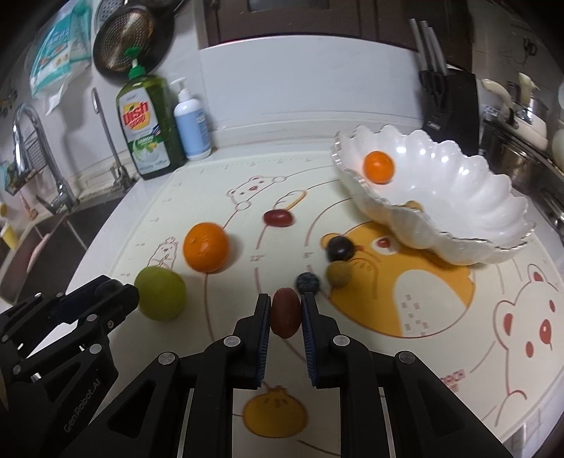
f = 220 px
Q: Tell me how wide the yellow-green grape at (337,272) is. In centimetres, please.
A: 2.2 centimetres
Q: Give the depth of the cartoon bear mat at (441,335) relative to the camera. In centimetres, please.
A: 13.6 centimetres
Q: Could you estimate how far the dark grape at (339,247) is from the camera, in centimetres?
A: 19.0 centimetres
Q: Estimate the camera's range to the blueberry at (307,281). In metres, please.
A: 0.174 metres
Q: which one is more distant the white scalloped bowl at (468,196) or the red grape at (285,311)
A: the white scalloped bowl
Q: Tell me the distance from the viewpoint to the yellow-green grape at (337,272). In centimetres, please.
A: 17.4 centimetres
